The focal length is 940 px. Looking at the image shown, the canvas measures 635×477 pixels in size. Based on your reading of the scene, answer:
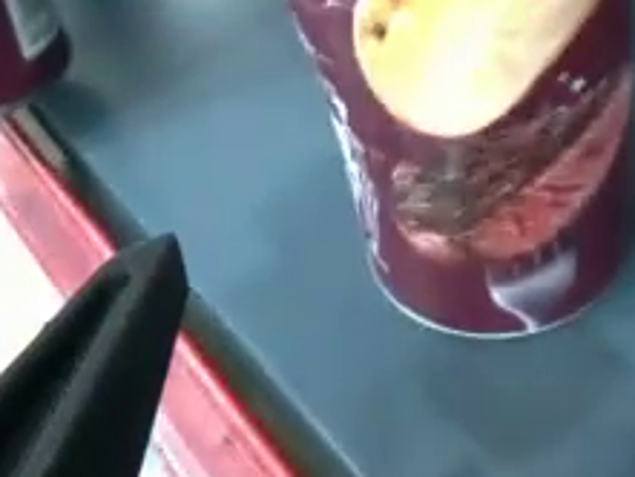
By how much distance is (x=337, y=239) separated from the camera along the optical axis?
264 mm

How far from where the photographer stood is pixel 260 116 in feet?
0.995

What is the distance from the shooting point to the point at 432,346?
23.6 centimetres

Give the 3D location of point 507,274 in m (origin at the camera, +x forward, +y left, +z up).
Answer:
(0.213, -0.044, -0.008)

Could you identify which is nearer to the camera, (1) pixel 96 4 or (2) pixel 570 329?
(2) pixel 570 329

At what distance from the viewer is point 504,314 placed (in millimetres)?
224

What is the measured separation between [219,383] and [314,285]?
36mm

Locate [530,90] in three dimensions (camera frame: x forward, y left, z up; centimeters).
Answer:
(17.7, -4.1, 2.8)

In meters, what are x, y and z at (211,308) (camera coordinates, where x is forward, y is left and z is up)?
(0.258, 0.027, -0.019)

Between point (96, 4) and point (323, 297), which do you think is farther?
point (96, 4)

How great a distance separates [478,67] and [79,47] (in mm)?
212

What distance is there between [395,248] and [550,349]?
0.157 ft

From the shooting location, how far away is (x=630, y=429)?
20.8 centimetres

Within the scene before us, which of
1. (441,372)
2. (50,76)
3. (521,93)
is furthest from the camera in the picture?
(50,76)

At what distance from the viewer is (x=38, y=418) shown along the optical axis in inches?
3.83

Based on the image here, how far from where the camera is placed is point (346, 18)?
0.175 meters

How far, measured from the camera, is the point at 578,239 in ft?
0.693

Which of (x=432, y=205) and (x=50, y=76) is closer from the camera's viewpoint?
(x=432, y=205)

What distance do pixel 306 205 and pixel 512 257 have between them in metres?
0.081

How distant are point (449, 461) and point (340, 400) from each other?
32 mm

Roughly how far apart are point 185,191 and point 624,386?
141mm

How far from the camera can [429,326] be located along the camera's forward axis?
9.31 inches

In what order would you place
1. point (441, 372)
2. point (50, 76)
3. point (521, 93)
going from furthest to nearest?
1. point (50, 76)
2. point (441, 372)
3. point (521, 93)
